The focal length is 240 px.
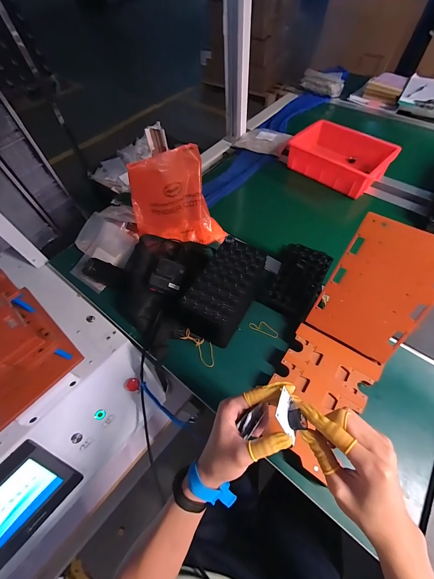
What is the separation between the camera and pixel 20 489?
46.5cm

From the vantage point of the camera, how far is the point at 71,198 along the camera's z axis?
4.477ft

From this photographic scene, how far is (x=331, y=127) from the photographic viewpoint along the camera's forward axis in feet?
2.74

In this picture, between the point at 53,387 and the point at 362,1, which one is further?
the point at 362,1

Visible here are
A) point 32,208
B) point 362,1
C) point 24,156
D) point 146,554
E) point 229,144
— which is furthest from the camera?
point 362,1

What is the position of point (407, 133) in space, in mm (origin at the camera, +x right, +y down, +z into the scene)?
(780, -635, 989)

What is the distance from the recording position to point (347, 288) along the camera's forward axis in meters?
0.45

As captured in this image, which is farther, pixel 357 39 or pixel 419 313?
pixel 357 39

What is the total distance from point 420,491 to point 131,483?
33.38 inches

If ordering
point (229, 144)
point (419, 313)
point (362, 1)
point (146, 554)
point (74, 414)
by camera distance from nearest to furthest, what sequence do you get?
1. point (146, 554)
2. point (419, 313)
3. point (74, 414)
4. point (229, 144)
5. point (362, 1)

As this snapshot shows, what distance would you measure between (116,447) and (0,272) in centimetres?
45.8

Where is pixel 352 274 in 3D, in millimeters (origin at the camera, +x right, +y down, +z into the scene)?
(249, -27, 441)

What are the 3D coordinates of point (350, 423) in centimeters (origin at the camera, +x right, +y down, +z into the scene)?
(14.5, 14.4, 25.7)

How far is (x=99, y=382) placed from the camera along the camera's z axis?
545mm

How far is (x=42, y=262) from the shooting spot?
2.307 feet

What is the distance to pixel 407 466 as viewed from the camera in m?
0.41

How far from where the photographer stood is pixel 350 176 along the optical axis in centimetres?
72.1

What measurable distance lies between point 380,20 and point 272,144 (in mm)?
1935

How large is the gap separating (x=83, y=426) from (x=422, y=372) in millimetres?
719

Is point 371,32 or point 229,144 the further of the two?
point 371,32

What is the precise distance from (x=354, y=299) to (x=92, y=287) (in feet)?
1.98

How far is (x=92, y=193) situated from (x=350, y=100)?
4.193ft

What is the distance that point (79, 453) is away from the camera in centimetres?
51.6
